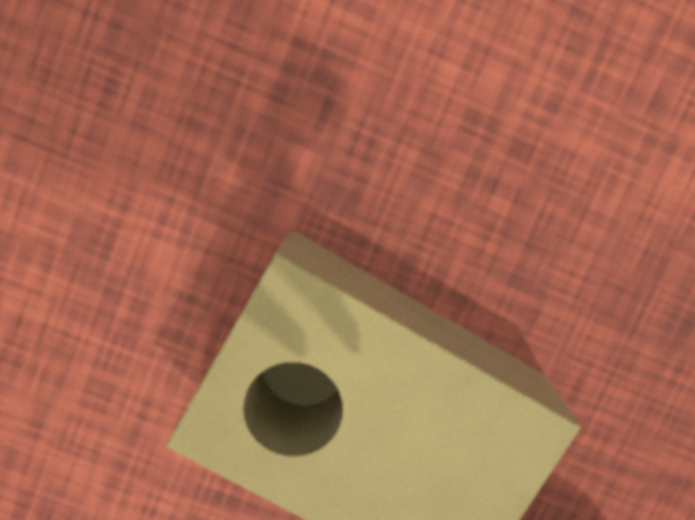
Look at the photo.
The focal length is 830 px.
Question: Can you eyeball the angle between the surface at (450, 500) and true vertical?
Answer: Around 90 degrees.

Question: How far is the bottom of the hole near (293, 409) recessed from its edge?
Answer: Around 4.4 cm.

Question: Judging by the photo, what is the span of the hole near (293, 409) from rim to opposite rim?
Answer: Around 2.8 cm.

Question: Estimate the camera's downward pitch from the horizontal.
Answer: Around 80 degrees.

